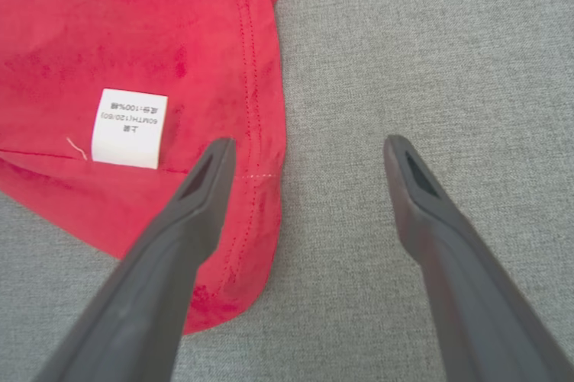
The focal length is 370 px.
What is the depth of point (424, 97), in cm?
16.8
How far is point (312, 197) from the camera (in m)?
0.161
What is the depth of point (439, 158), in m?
0.158
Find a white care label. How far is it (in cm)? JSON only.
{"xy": [126, 138], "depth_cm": 15.0}
